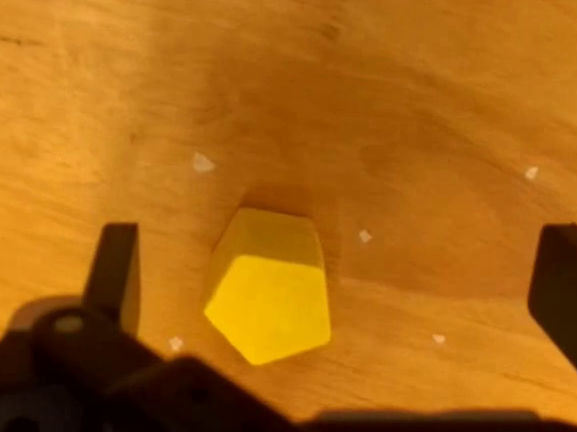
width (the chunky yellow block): 1.3 inches.
